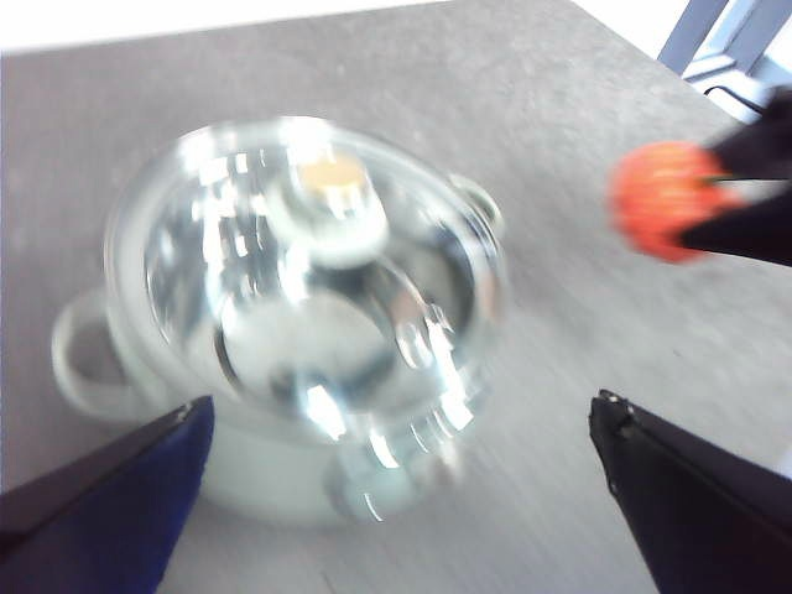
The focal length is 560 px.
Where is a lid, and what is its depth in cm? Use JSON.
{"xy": [249, 302], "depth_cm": 45.4}
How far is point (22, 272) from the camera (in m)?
0.457
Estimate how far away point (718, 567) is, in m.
0.090
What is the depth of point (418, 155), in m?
0.663
